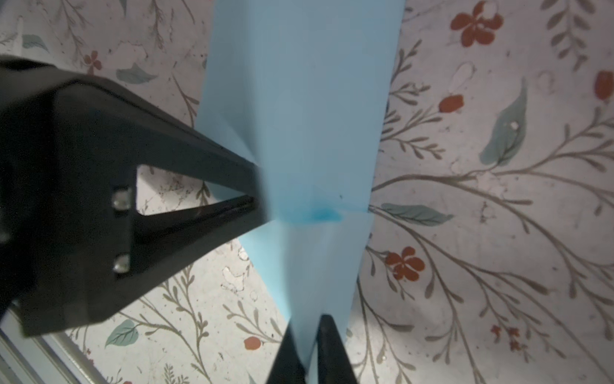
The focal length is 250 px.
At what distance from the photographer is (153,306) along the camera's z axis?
158 mm

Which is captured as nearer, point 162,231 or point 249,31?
point 162,231

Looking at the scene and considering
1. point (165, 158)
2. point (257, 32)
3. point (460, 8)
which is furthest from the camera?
point (257, 32)

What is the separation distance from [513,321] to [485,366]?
0.022m

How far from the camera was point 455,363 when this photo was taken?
10.8 cm

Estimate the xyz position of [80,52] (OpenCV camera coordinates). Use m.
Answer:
(-0.145, -0.084, 0.161)

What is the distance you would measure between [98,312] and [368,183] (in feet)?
0.345

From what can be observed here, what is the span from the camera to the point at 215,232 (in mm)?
102

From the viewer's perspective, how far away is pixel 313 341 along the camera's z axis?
0.082 m

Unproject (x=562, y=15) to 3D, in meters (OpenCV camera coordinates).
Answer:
(0.094, -0.061, 0.087)

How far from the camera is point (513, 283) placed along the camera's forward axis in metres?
0.099

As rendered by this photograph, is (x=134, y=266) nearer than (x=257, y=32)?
Yes

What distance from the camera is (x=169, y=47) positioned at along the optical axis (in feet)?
0.459

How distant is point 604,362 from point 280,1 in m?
0.195

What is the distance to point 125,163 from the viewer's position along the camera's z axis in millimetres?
68

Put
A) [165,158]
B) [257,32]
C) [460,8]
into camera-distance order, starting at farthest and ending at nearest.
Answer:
[257,32]
[460,8]
[165,158]

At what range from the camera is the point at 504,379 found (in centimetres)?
10.2

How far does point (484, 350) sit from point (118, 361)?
21.7cm

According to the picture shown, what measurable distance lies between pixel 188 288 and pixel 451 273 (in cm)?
14.0

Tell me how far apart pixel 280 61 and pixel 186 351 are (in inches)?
6.48

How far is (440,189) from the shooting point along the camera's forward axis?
0.104 meters

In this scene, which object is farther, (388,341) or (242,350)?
(242,350)

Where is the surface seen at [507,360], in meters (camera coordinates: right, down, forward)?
(0.083, 0.065, 0.102)
